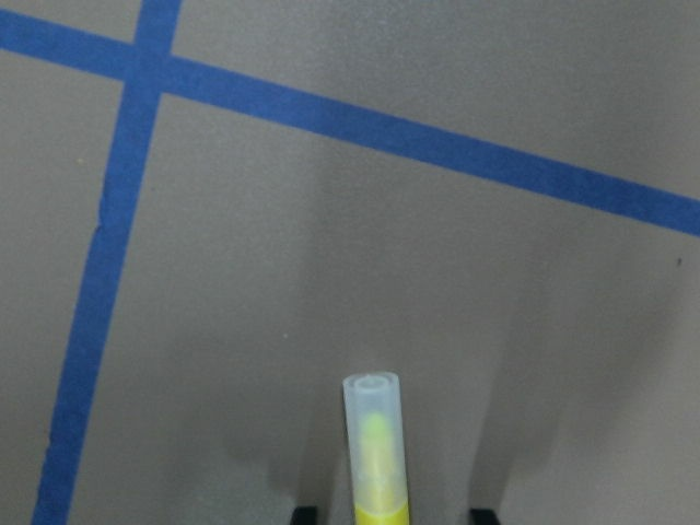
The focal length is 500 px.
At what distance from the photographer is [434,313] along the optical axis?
14.9cm

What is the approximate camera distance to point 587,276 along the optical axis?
15.0 centimetres

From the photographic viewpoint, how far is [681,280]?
0.151 meters

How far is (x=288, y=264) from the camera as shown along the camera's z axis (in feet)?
0.474

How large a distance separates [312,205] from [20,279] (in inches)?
3.34

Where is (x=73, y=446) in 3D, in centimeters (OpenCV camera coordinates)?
(-8.1, 5.5, 14.8)

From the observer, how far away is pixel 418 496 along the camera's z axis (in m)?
0.156

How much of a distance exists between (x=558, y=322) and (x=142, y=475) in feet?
0.435

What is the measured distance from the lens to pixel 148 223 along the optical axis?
141 millimetres

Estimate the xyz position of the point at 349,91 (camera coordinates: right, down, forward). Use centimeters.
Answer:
(0.0, -4.7, 13.9)

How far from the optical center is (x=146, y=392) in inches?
5.80

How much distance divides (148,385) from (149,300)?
2.5 centimetres

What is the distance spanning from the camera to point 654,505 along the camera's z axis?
16.1cm

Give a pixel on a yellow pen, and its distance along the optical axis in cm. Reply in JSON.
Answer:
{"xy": [373, 458], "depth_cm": 14.2}

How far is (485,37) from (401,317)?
8.2 centimetres
